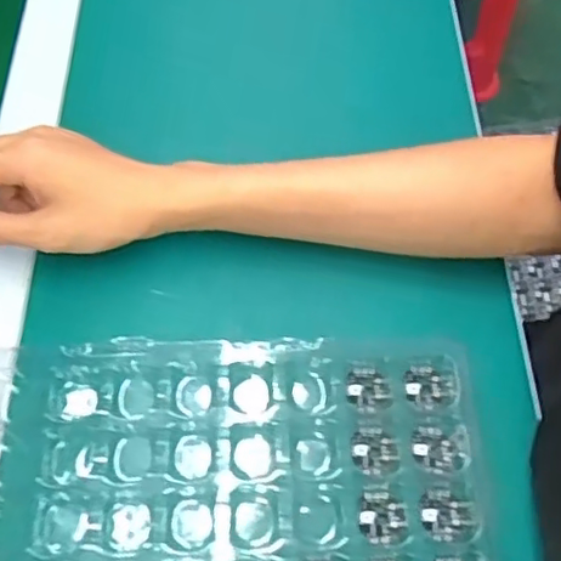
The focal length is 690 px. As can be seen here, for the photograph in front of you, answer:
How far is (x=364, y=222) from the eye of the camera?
1.326ft

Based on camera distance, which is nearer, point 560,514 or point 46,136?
point 560,514

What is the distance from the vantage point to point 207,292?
1.390 ft

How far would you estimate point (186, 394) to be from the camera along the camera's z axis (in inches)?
15.81

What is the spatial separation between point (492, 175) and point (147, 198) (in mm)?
195

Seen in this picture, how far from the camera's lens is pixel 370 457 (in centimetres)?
39.2

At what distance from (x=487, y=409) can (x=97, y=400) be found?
21.5 cm

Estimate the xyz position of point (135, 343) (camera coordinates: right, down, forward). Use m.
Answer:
(-0.085, 0.034, 0.408)

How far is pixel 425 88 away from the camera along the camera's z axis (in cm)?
107.5

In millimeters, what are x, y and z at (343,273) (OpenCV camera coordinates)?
(38, -6, 427)

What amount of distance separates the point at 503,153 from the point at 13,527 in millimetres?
331

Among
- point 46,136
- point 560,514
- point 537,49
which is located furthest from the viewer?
point 537,49

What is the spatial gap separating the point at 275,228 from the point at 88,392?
0.14 metres

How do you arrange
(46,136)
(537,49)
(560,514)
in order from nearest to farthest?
1. (560,514)
2. (46,136)
3. (537,49)

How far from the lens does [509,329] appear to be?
0.41 meters

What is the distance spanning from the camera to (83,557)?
0.37 m

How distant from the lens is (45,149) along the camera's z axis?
378mm

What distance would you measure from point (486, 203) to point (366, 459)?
0.508 ft

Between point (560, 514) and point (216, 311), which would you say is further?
point (216, 311)

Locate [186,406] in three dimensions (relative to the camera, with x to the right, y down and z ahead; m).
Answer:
(-0.053, 0.067, 0.400)

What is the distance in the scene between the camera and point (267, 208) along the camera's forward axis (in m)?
0.40

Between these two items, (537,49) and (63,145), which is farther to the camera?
(537,49)

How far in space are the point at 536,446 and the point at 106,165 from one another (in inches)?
11.04
